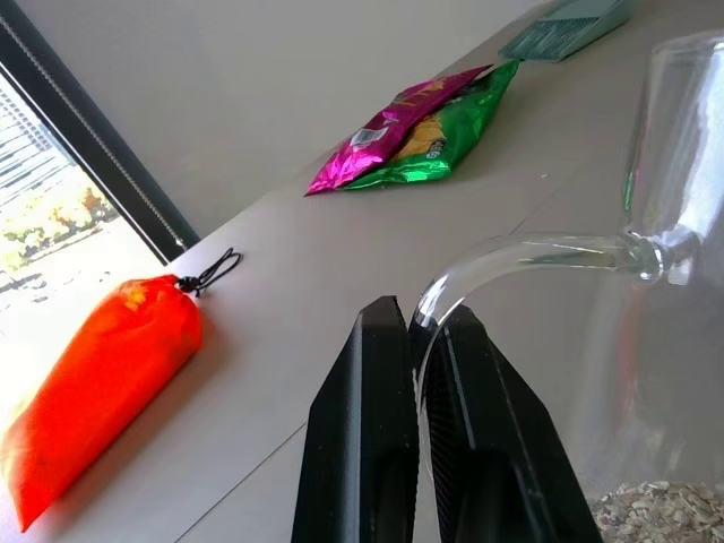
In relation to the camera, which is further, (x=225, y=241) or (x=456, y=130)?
(x=225, y=241)

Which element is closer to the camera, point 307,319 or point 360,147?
point 307,319

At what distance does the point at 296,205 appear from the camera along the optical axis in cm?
54.9

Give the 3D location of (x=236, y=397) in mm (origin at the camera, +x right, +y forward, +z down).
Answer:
(-86, 302, 83)

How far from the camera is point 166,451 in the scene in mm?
292

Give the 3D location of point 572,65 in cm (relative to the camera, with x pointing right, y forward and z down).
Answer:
(23.0, 48.1, -23.3)

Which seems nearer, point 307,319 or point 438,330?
point 438,330

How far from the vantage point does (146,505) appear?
261mm

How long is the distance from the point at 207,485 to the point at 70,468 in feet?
0.368

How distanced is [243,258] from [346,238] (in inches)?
5.55

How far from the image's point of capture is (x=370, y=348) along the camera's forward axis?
71 mm

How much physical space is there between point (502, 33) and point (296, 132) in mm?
385

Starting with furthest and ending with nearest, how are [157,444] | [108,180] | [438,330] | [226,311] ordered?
[108,180] > [226,311] > [157,444] > [438,330]

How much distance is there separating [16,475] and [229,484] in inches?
5.72

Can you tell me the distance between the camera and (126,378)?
31.7 cm

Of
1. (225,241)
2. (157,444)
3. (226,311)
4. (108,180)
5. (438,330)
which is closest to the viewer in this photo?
(438,330)

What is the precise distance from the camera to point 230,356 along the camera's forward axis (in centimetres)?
34.8

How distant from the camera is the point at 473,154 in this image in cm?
42.5

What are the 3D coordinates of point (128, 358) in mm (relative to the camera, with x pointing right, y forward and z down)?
(-171, 322, 60)

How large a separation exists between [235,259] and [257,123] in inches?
14.60

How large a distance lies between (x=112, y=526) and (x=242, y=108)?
667 mm

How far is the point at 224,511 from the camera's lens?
230 mm

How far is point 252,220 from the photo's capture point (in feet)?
1.977
